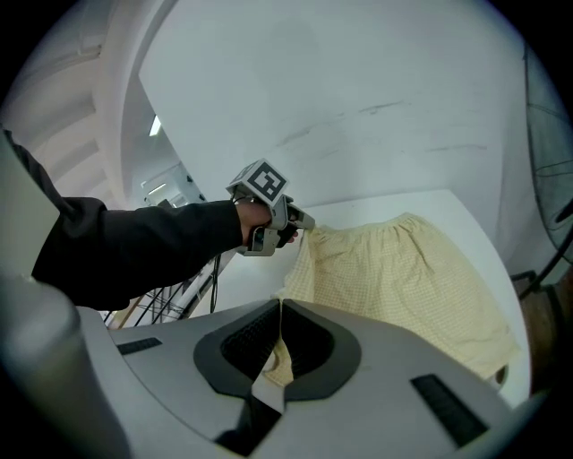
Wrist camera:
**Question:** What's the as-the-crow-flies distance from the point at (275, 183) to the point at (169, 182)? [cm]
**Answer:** They're about 529.5cm apart.

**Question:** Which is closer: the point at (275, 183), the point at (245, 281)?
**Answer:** That's the point at (275, 183).

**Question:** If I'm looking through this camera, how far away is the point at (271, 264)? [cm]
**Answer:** 41.5cm or so.

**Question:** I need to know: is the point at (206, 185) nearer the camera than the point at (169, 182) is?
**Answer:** yes

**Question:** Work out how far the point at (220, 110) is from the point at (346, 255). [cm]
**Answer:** The distance is about 71.8cm.

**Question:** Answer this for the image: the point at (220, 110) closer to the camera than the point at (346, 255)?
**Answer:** no

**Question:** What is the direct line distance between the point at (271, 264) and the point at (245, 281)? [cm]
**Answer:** It comes to 10.0cm.

